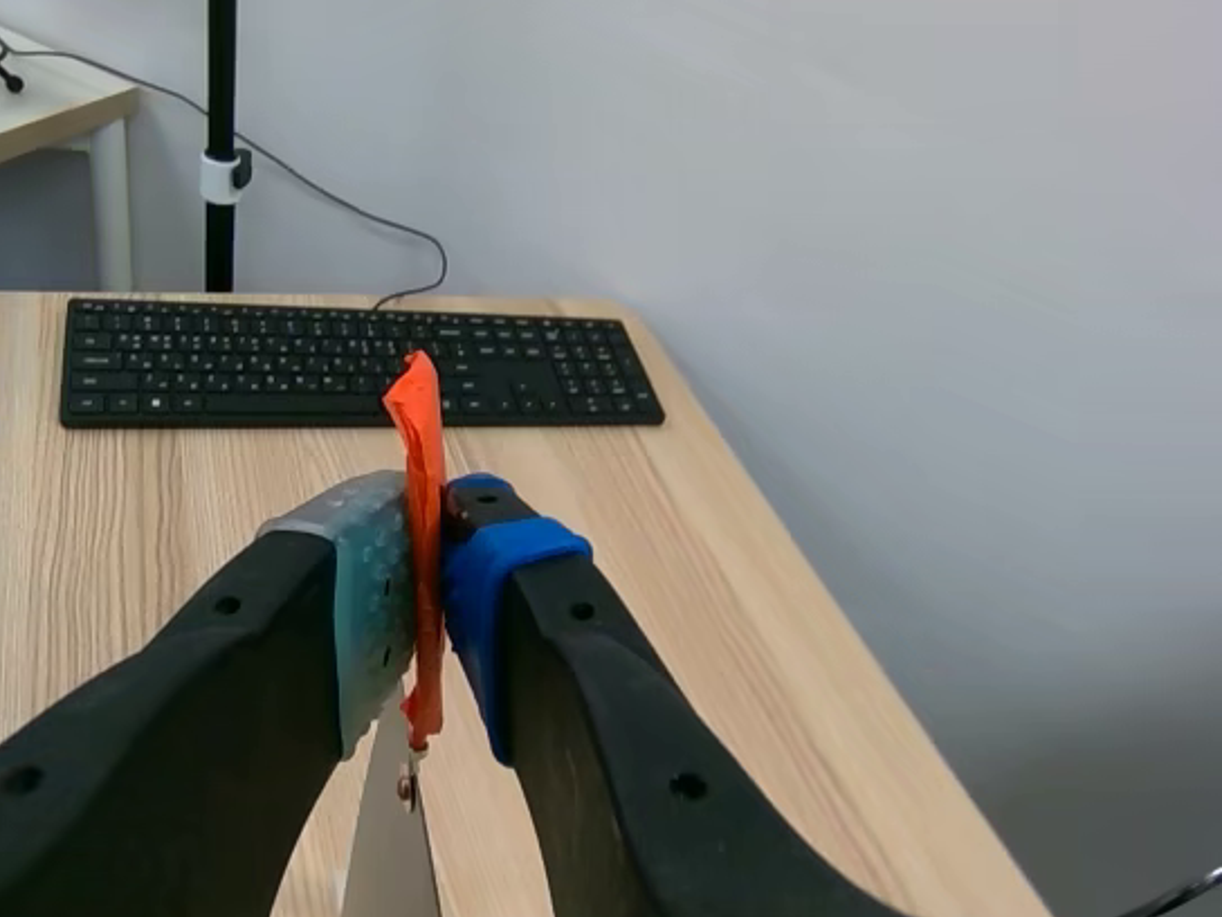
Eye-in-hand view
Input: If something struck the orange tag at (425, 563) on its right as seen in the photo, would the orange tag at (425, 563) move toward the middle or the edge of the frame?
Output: the edge
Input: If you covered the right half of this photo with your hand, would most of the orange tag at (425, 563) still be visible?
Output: yes
